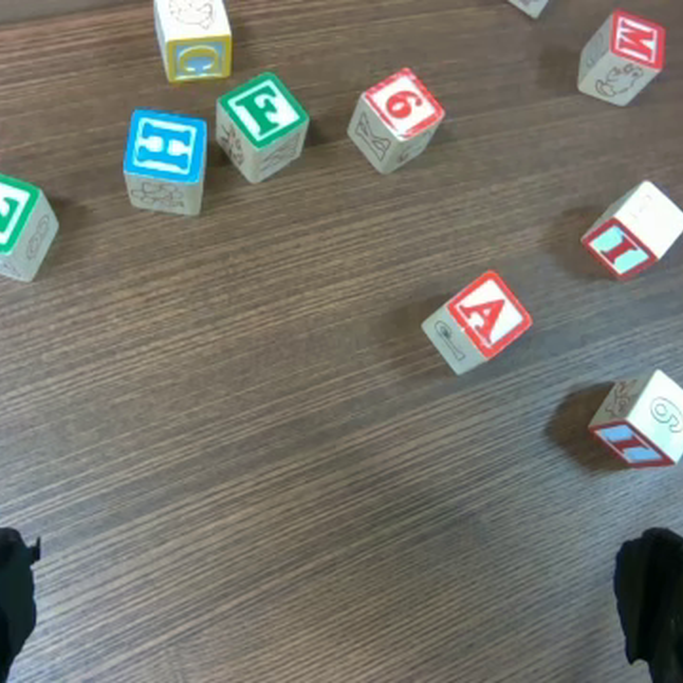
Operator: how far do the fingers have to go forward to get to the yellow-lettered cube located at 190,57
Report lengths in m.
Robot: About 0.239 meters
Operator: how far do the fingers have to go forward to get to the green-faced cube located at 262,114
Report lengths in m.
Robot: About 0.210 meters
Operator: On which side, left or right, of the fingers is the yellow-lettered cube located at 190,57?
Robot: Left
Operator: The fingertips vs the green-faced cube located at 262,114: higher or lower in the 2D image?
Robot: Lower
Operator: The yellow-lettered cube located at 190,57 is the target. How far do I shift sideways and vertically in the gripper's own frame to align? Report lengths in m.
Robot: Left: 0.067 meters, then up: 0.066 meters
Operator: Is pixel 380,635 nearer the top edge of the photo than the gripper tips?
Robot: No
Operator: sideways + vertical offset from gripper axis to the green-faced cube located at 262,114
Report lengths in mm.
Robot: Left: 32 millimeters, then up: 44 millimeters
